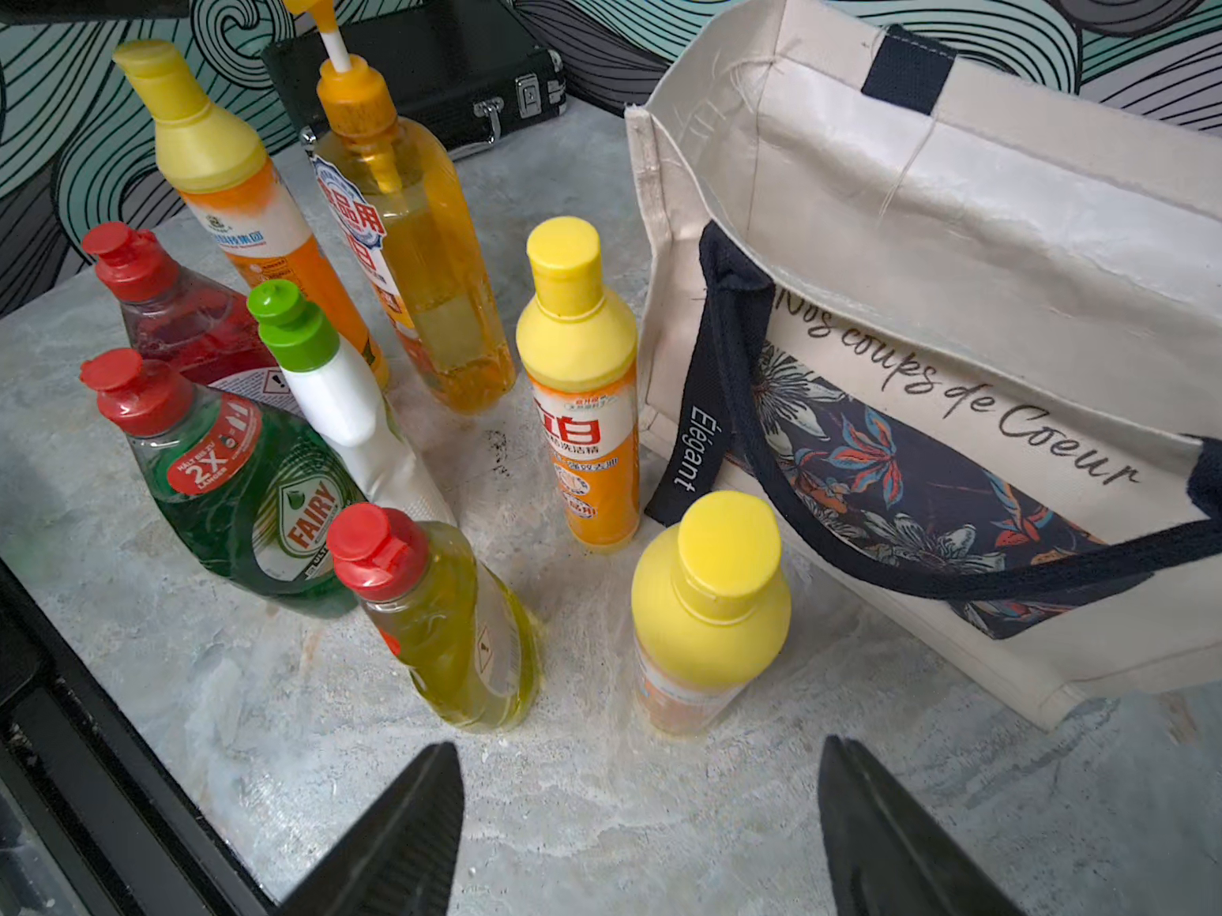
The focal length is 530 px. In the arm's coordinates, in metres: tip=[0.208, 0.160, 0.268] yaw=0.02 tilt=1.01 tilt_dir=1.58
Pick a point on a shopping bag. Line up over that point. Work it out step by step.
Shopping bag: at (1009, 317)
Where the gripper would land: (625, 803)
Error right in the picture ≈ 0.219 m
Error up in the picture ≈ 0.226 m
Picture right, in the arm's axes = (cos(yaw), sin(yaw)) = (cos(0.02), sin(0.02)) = (1.000, 0.020)
Picture up, in the arm's axes = (-sin(yaw), cos(yaw)) = (-0.020, 1.000)
Move = error right * picture right + error up * picture up = 0.219 * (1.000, 0.020) + 0.226 * (-0.020, 1.000) = (0.214, 0.230) m
Target = tip + move = (0.208, 0.160) + (0.214, 0.230) = (0.422, 0.390) m
Length of the move = sqrt(0.214^2 + 0.230^2) = 0.314 m
Lined up to begin with (within 0.02 m)? 0.314 >= 0.02, so no
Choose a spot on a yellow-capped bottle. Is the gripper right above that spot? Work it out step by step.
Yellow-capped bottle: at (708, 583)
Where the gripper would land: (625, 803)
Error right in the picture ≈ 0.020 m
Error up in the picture ≈ 0.041 m
Picture right, in the arm's axes = (cos(yaw), sin(yaw)) = (cos(0.02), sin(0.02)) = (1.000, 0.020)
Picture up, in the arm's axes = (-sin(yaw), cos(yaw)) = (-0.020, 1.000)
Move = error right * picture right + error up * picture up = 0.020 * (1.000, 0.020) + 0.041 * (-0.020, 1.000) = (0.019, 0.041) m
Target = tip + move = (0.208, 0.160) + (0.019, 0.041) = (0.227, 0.201) m
Length of the move = sqrt(0.019^2 + 0.041^2) = 0.045 m
Lined up (within 0.02 m)? 0.045 >= 0.02, so no
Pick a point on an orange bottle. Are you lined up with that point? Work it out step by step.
Orange bottle: at (208, 149)
Where the gripper would land: (625, 803)
Error right in the picture ≈ -0.231 m
Error up in the picture ≈ 0.280 m
Picture right, in the arm's axes = (cos(yaw), sin(yaw)) = (cos(0.02), sin(0.02)) = (1.000, 0.020)
Picture up, in the arm's axes = (-sin(yaw), cos(yaw)) = (-0.020, 1.000)
Move = error right * picture right + error up * picture up = -0.231 * (1.000, 0.020) + 0.280 * (-0.020, 1.000) = (-0.237, 0.275) m
Target = tip + move = (0.208, 0.160) + (-0.237, 0.275) = (-0.029, 0.435) m
Length of the move = sqrt((-0.237)^2 + 0.275^2) = 0.363 m
Lined up (within 0.02 m)? 0.363 >= 0.02, so no
